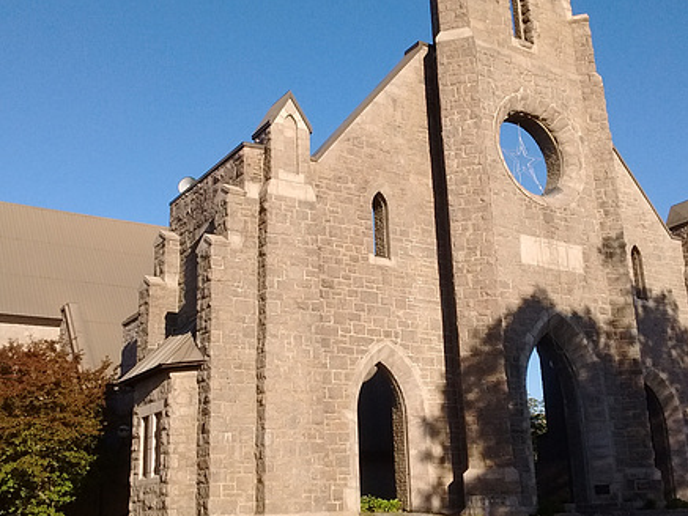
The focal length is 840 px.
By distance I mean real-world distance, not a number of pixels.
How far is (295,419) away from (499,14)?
12377 mm

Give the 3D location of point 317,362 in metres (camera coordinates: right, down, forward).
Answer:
(-0.56, 2.19, 17.61)

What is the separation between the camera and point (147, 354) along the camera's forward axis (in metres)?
19.6

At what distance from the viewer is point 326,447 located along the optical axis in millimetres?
17465

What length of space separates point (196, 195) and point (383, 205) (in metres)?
4.65

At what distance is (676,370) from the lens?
23981 millimetres

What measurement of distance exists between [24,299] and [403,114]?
18764 mm

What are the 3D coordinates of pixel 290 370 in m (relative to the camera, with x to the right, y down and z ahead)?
(-1.07, 2.26, 16.91)

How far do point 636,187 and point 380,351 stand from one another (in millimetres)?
11169

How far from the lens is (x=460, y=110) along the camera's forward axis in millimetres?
20610

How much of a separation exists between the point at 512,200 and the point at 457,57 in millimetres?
3851

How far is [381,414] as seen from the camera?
2680 centimetres

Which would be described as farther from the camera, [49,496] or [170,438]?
[49,496]

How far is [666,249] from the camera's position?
25.3 m

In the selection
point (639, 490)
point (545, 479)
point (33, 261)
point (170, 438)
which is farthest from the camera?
point (33, 261)

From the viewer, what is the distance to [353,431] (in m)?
17.9

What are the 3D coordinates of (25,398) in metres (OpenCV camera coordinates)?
(-8.09, 3.58, 21.50)

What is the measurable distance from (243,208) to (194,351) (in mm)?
3155

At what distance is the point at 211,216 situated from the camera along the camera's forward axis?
774 inches

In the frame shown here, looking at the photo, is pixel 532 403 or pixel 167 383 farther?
pixel 532 403

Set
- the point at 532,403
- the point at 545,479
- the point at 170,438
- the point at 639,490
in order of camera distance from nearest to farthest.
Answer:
the point at 170,438 → the point at 639,490 → the point at 545,479 → the point at 532,403

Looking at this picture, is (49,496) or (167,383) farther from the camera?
(49,496)

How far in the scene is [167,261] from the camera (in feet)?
68.6
